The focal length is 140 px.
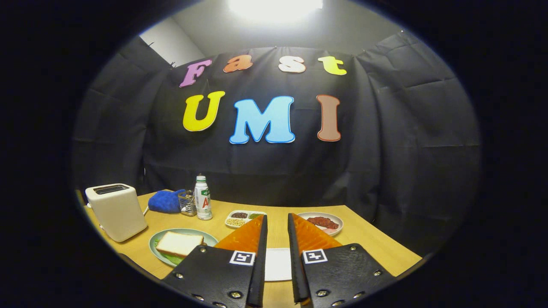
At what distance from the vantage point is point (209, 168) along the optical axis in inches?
29.11

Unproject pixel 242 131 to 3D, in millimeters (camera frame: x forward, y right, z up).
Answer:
(737, -198, 176)

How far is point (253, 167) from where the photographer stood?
725mm

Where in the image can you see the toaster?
(116,210)

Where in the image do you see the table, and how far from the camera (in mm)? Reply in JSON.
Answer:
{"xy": [376, 244], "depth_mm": 271}

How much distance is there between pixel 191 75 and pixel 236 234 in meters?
1.34

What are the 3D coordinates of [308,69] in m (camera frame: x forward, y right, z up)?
(0.740, 0.203, 0.695)

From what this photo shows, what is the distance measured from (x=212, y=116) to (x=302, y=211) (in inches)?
31.64

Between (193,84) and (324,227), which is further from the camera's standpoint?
(193,84)

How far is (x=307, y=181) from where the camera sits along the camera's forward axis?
72.3 centimetres

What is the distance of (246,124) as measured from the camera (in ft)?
2.42

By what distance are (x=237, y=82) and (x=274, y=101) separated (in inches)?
12.85

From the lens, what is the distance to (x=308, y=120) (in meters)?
0.72

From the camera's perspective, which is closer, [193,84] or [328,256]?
[328,256]

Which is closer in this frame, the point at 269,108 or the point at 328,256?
the point at 328,256

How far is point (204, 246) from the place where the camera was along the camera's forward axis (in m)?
0.06

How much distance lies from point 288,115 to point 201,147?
1.801ft

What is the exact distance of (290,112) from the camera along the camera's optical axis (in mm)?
724

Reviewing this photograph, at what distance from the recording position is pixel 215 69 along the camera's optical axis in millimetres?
795
